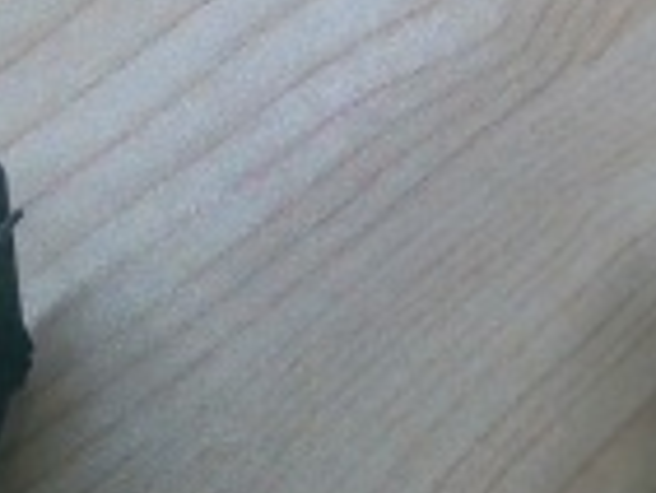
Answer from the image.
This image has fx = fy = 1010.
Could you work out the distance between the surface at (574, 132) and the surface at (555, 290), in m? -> 0.020
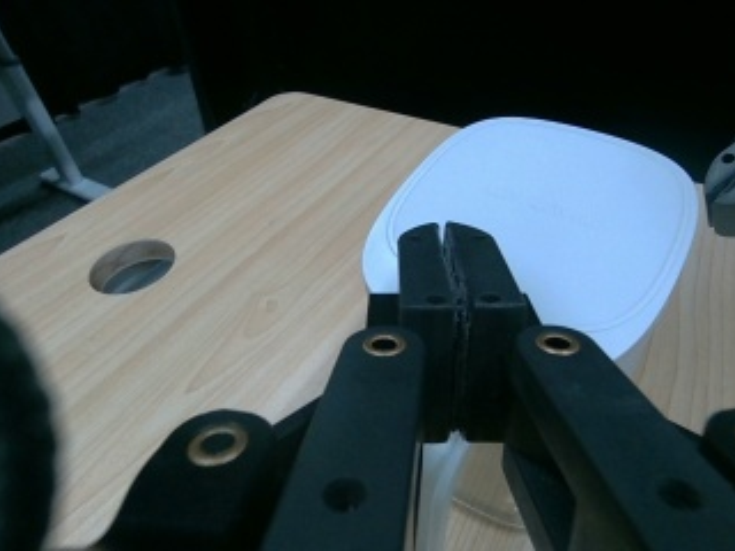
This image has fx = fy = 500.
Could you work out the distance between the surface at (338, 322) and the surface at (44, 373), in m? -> 0.143
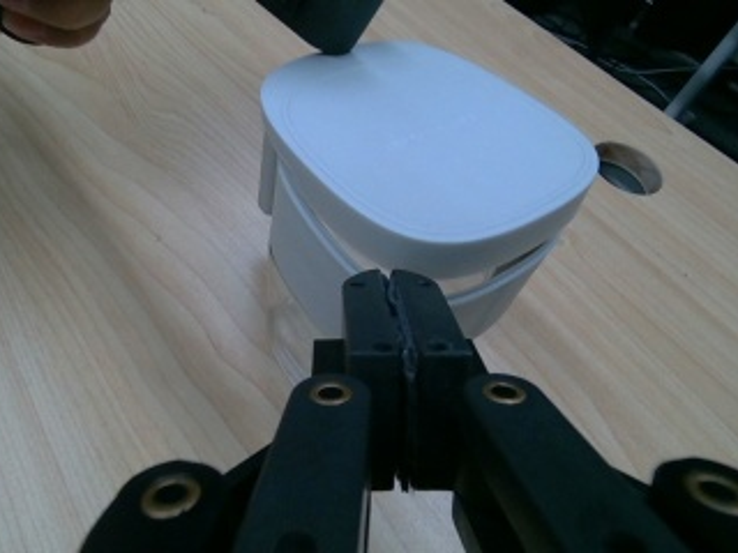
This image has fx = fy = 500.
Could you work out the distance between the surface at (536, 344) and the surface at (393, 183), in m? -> 0.151
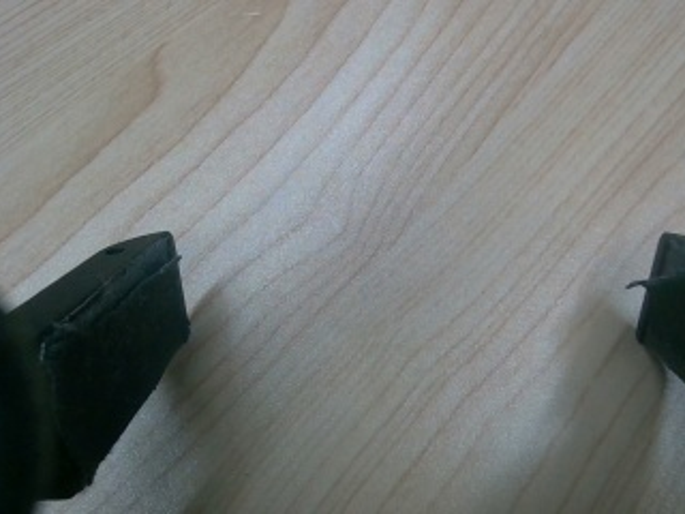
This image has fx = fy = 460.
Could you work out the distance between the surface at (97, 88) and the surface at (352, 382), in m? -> 0.098
